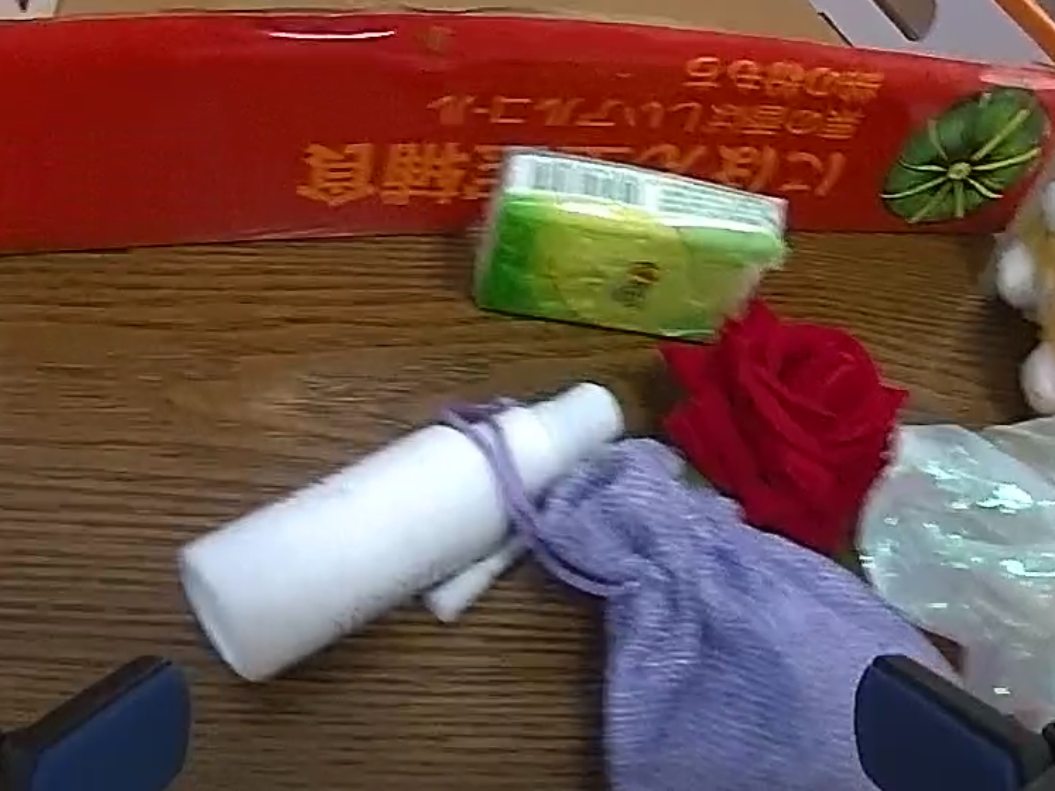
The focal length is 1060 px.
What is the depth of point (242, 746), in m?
0.189
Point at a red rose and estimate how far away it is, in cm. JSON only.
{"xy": [783, 420], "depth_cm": 21.9}
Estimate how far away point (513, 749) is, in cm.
19.9
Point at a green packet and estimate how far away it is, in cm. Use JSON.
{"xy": [620, 257], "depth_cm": 24.2}
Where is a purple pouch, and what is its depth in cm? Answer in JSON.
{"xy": [733, 730], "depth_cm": 18.7}
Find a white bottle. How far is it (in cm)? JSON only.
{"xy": [380, 540], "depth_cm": 19.3}
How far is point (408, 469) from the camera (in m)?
0.202
